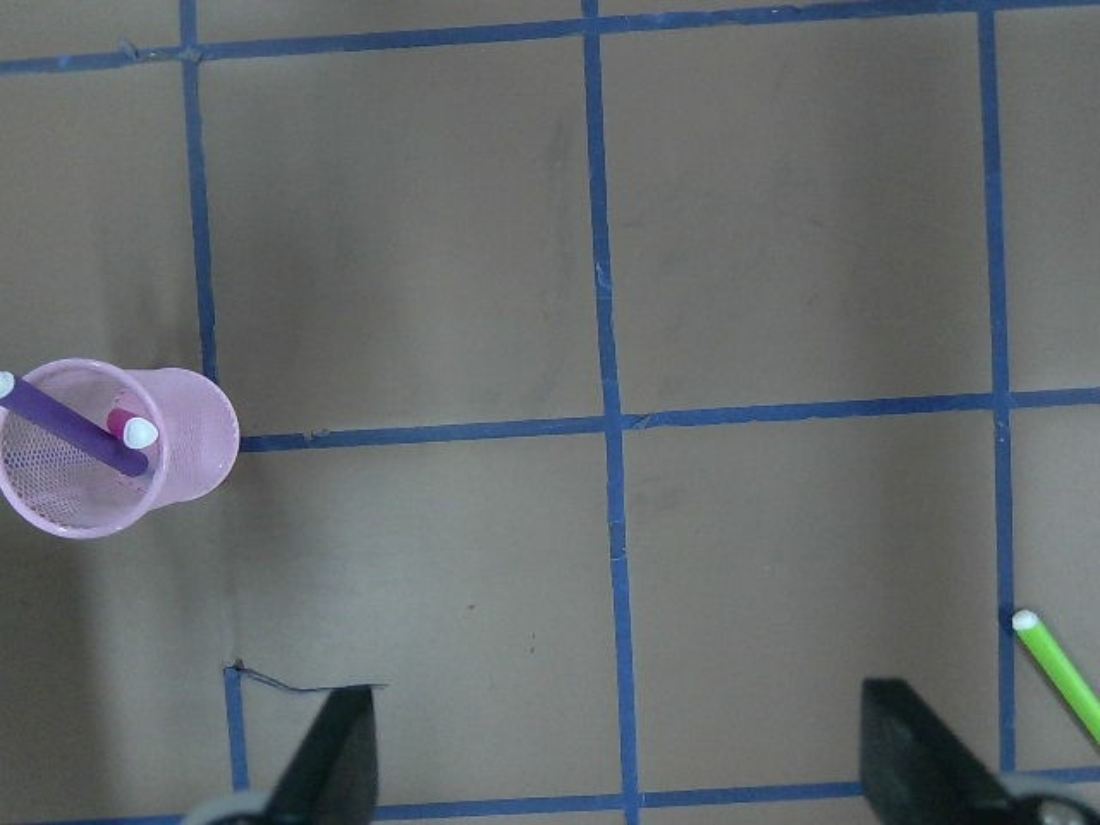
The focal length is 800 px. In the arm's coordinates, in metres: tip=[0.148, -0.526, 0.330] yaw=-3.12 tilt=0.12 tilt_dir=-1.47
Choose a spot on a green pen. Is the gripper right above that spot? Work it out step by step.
Green pen: pixel (1028, 626)
Spot straight below the gripper: (581, 512)
Offset right in the picture: about 0.270 m
Offset up in the picture: about -0.076 m
Picture right, in the arm's axes = (cos(yaw), sin(yaw)) = (cos(-3.12), sin(-3.12)) = (-1.000, -0.022)
Picture up, in the arm's axes = (-sin(yaw), cos(yaw)) = (0.022, -1.000)
Move = offset right * picture right + offset up * picture up = 0.270 * (-1.000, -0.022) + (-0.076) * (0.022, -1.000) = (-0.272, 0.070) m
Goal = tip + move = (0.148, -0.526) + (-0.272, 0.070) = (-0.124, -0.456) m
Distance to move = sqrt((-0.272)^2 + 0.070^2) = 0.281 m
Lined up (within 0.02 m)? 0.281 >= 0.02, so no
